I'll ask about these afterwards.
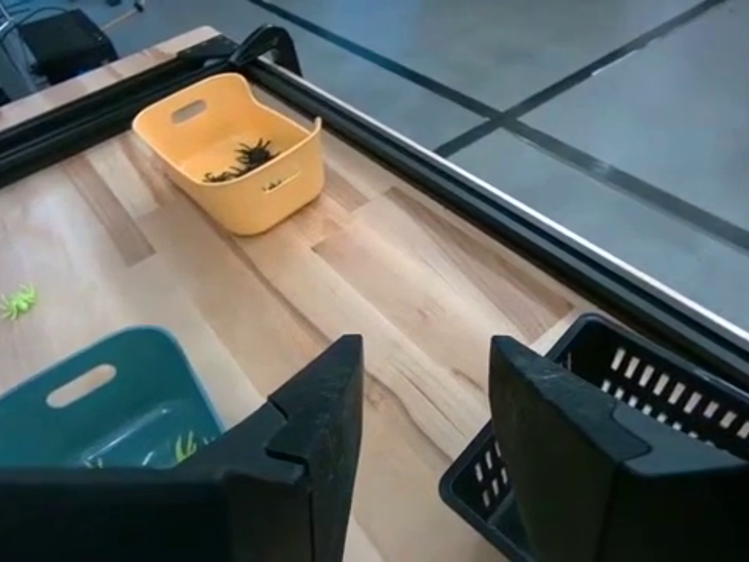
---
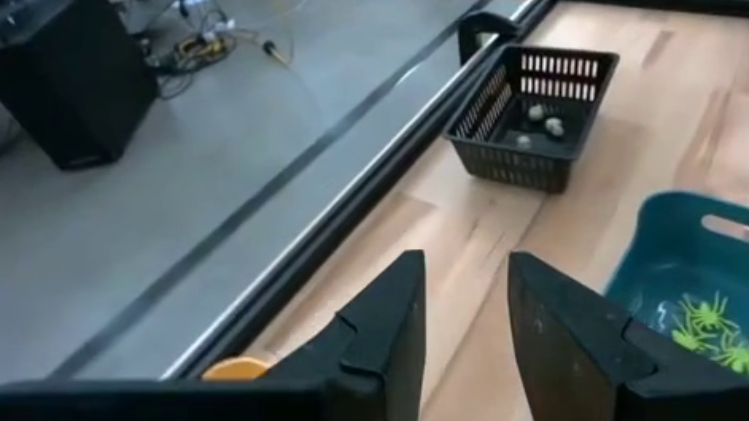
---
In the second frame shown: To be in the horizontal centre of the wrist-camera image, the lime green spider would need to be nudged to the left.
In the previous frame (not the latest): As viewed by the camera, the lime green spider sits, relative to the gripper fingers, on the left.
